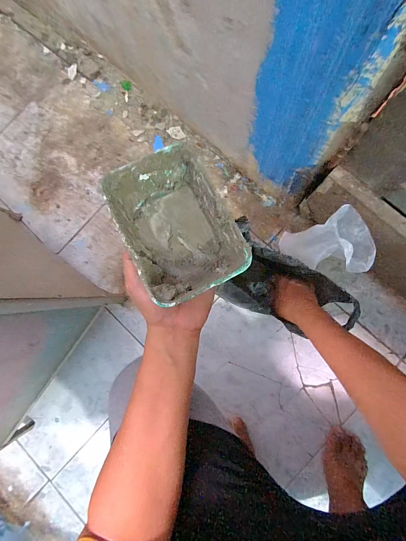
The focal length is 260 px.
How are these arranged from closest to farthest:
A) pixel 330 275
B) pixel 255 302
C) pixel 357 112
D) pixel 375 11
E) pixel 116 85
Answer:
pixel 375 11 < pixel 357 112 < pixel 255 302 < pixel 330 275 < pixel 116 85

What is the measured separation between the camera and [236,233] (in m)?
0.274

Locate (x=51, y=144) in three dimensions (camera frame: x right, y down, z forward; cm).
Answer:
(-41.6, -34.6, 70.4)

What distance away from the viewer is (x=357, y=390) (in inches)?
12.45

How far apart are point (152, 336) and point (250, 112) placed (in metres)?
0.414

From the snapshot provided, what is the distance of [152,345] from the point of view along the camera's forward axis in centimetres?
28.5

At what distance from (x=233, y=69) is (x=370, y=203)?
11.92 inches

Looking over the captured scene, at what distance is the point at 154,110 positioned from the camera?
70.6 centimetres

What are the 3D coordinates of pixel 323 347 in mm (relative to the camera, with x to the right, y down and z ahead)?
(173, 111, 369)

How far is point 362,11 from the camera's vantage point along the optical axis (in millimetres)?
235

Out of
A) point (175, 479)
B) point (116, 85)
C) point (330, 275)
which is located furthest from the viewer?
point (116, 85)

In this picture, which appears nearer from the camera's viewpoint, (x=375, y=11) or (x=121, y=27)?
(x=375, y=11)

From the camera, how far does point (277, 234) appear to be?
2.095 ft

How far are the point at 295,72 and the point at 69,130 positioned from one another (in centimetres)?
62.3

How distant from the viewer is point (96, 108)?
2.326ft

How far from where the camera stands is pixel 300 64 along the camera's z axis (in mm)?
322

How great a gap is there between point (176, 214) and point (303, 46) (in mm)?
248

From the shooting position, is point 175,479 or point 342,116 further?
point 342,116

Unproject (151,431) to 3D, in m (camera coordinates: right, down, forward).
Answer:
(-0.055, 0.174, 0.277)

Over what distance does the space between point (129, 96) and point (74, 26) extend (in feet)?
0.799

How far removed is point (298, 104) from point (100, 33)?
563 mm

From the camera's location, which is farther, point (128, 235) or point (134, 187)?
point (134, 187)

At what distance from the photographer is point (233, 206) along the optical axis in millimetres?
654
